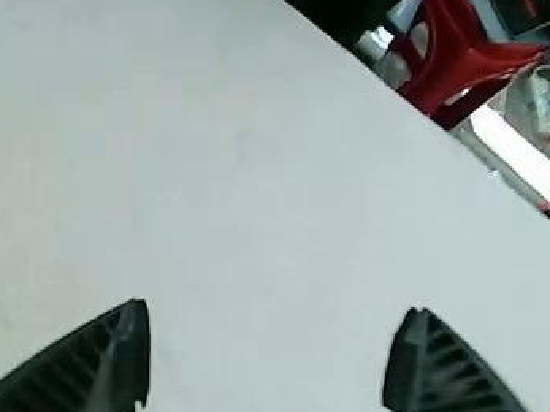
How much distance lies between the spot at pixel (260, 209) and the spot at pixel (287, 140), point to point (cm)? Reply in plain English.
The vector from the spot at pixel (260, 209) to the spot at pixel (287, 140) has a length of 5.0 cm.
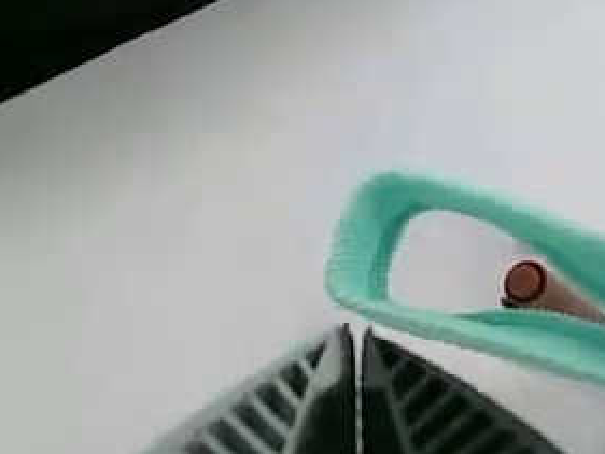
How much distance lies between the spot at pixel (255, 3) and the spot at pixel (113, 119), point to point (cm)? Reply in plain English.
The vector from the spot at pixel (255, 3) to the spot at pixel (113, 119) has a length of 9.5 cm.
